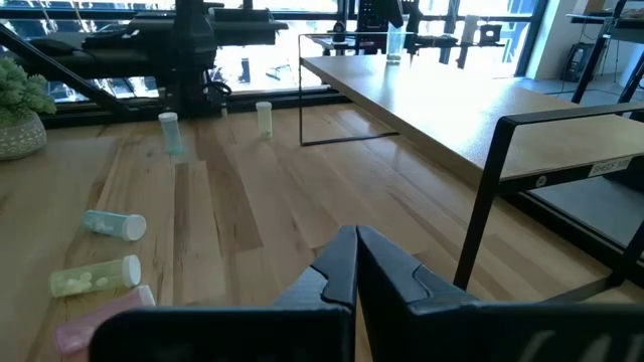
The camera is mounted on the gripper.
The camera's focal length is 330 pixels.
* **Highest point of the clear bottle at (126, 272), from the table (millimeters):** 20
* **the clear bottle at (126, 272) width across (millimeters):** 22
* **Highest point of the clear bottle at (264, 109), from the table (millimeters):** 52
